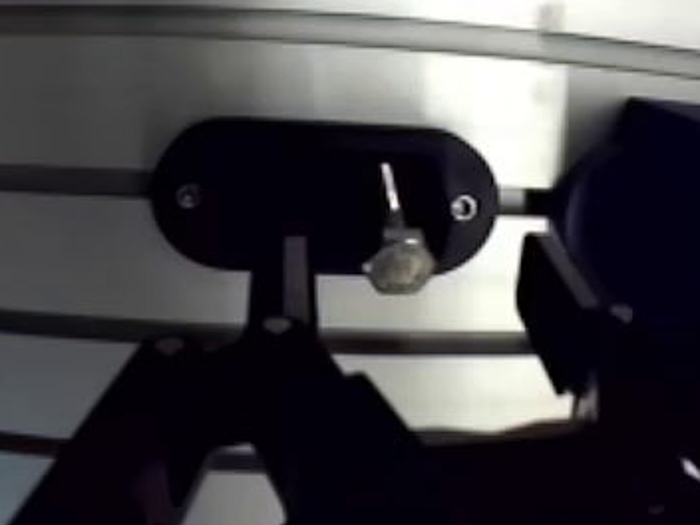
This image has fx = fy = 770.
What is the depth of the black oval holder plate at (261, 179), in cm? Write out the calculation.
Actual size ≈ 10.4 cm
Edges: (150, 190), (497, 205)
Size in the image = √((497 - 150)² + (205 - 190)²) = 347 px
Distance from the camera = focal length × actual size / size in the image = 770 × 10.4 / 347 = 23.1 cm
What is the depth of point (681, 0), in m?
0.220
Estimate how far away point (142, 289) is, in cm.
24.0
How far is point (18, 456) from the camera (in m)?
0.257
